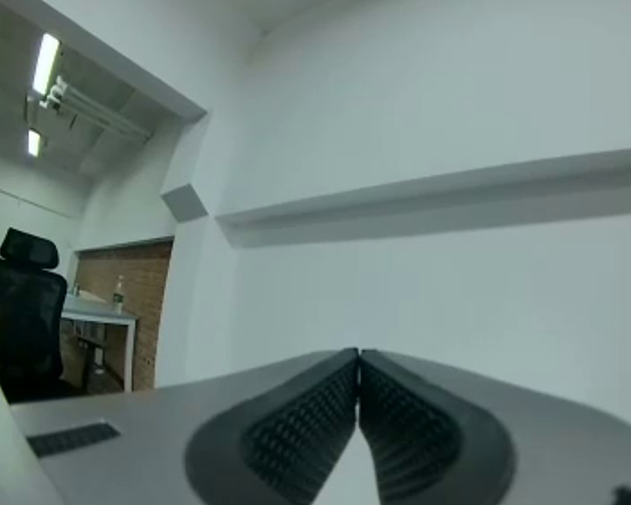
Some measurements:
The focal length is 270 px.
Operator: What's the depth of point (208, 190) in this frame, in millimeters?
Robot: around 1550 mm
Operator: distance point (390, 58) and point (237, 78)
(in millimeters)
Robot: around 1250 mm
Operator: Need depth of point (379, 33) from the camera. (in millimeters)
Robot: around 1115 mm
Operator: From this vantage point, how far off is point (330, 125), in millimeters?
Robot: around 1158 mm
Operator: Need depth of point (202, 262) from the camera. (in millimeters)
Robot: around 1523 mm
Operator: Distance of point (576, 11) from the lens, in millimeters?
Robot: around 511 mm
Operator: How far away does point (390, 58) sit from the point where this was shot, in millimeters?
Robot: around 1030 mm
